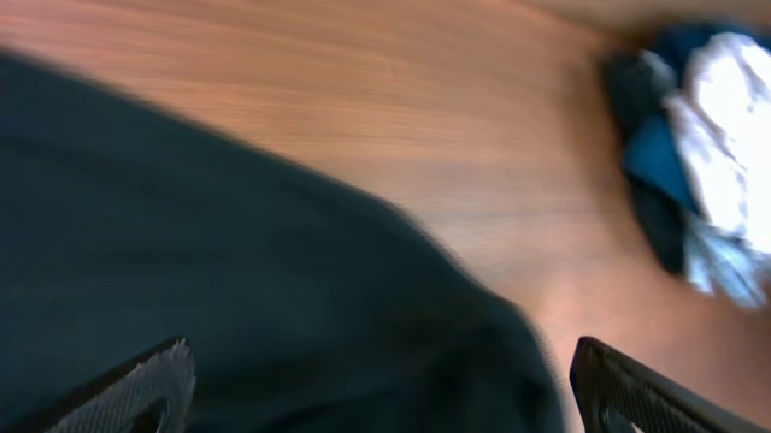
Query: Project the fingertip-to-black cloth at 217,265 vector onto the approach axis: how long is it in inches?
Result: Close to 4 inches.
Query: Left or right: which way must the jaws travel to line up with the black cloth at 217,265?
Result: Confirmed: left.
